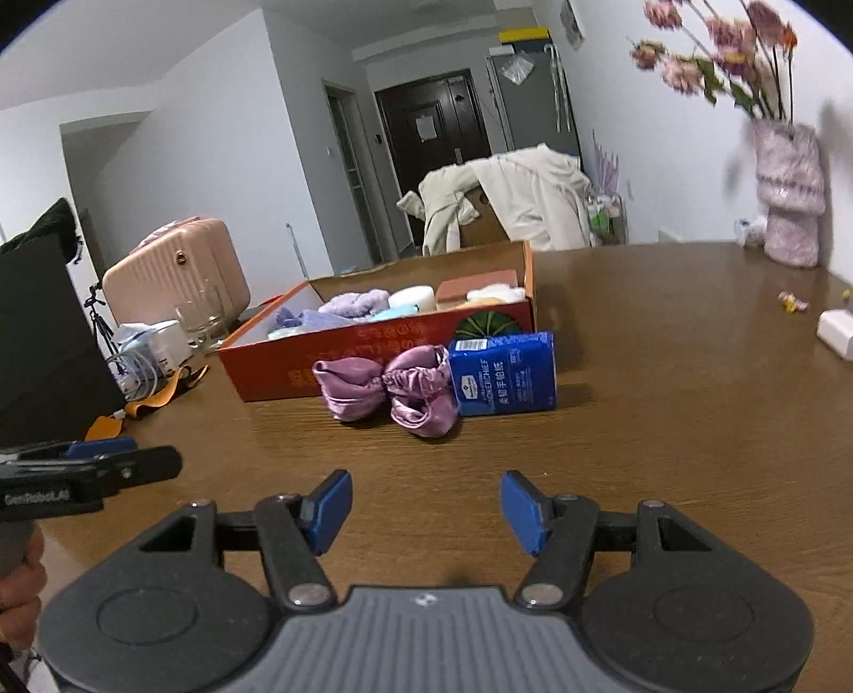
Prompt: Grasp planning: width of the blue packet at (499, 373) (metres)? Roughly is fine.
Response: ~0.07 metres

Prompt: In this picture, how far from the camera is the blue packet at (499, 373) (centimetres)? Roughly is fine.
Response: ~28 centimetres

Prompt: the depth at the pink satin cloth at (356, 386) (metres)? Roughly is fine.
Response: ~0.31 metres

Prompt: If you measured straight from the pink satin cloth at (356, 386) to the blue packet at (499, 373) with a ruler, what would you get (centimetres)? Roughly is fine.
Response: ~11 centimetres

